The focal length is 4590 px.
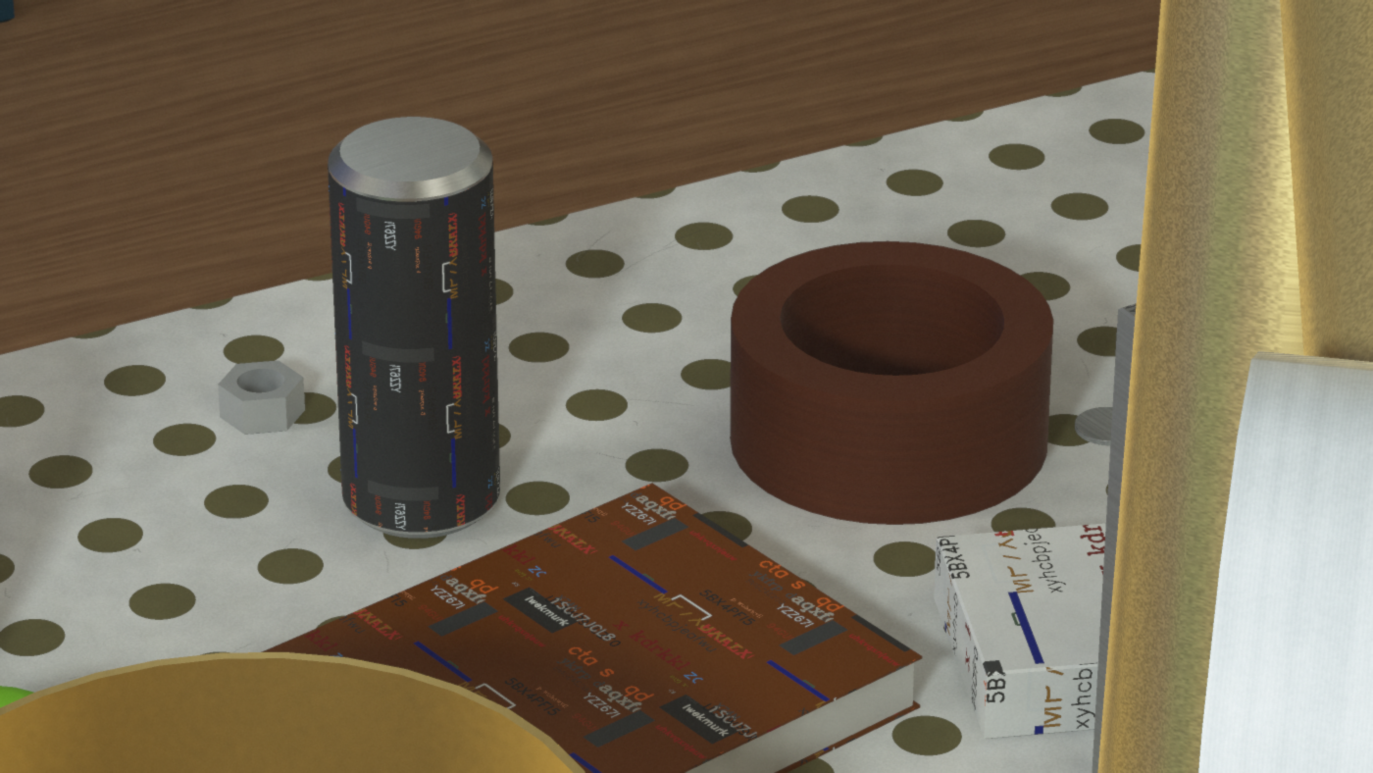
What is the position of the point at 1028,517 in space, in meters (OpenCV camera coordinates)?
(0.114, 0.044, 1.536)

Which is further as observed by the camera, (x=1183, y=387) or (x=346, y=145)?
(x=346, y=145)

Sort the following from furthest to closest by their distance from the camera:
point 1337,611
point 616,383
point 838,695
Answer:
point 616,383, point 838,695, point 1337,611

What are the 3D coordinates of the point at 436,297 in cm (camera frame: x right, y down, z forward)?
(-8.0, -2.9, 147.5)

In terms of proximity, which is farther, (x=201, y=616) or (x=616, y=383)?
(x=616, y=383)

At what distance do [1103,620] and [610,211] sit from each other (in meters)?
0.405

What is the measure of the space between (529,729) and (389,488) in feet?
0.965

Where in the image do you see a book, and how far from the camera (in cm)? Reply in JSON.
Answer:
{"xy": [643, 644], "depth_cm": 143.5}

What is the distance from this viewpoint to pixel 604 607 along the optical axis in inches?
57.21

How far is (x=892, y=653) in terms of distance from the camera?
1.431 metres

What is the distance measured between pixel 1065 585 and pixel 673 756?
0.496ft

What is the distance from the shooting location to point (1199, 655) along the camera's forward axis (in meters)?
0.976

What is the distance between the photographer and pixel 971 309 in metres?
1.582

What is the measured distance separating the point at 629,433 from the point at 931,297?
0.115 meters

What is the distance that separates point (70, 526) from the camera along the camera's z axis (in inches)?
60.26

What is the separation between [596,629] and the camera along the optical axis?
4.733 ft

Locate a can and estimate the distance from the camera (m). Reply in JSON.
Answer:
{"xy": [415, 326], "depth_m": 1.478}

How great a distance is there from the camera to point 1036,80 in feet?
11.479

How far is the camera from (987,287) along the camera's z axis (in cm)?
157.3
